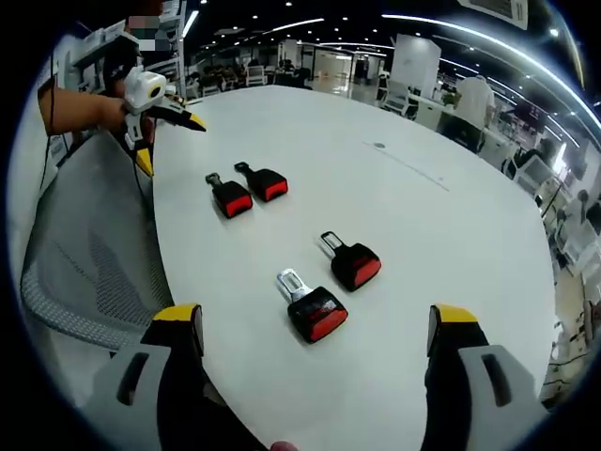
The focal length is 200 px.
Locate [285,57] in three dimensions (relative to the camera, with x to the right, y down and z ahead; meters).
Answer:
(-0.543, -4.304, 3.778)

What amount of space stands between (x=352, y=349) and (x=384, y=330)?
4.7 cm

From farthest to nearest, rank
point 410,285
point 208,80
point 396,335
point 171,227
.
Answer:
point 208,80, point 171,227, point 410,285, point 396,335

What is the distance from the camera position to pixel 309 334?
0.601 feet

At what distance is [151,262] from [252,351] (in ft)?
0.765

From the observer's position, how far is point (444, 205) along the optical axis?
15.93 inches

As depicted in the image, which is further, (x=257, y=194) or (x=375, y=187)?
(x=375, y=187)

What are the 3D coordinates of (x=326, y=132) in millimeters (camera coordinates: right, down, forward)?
(73, -331, 662)

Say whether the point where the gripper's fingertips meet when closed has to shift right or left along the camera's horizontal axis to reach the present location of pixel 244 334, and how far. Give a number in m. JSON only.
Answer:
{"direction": "left", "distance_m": 0.073}

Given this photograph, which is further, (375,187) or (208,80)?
(208,80)

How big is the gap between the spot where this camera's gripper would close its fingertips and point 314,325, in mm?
71

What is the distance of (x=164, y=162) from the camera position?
480mm

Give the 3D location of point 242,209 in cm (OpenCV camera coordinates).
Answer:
(-10.8, -2.7, 32.9)

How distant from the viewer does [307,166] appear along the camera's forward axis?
0.468 metres

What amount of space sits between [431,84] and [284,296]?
14.501ft

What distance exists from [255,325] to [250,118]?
81.7 cm

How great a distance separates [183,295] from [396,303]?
282 mm

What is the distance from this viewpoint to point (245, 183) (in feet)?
1.311

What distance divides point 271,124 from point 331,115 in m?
0.338

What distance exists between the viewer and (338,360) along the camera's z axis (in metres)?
0.178

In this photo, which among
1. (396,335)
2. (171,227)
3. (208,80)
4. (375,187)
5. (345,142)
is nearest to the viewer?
(396,335)

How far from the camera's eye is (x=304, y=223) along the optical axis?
0.328 m

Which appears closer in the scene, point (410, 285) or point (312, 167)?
point (410, 285)

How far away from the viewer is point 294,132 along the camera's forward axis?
63.1cm

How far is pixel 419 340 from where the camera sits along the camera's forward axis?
189mm

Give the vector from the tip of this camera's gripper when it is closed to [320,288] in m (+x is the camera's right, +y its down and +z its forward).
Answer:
(0.012, 0.010, 0.091)

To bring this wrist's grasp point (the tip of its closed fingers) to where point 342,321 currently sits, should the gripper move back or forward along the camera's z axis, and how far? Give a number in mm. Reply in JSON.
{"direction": "forward", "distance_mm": 78}
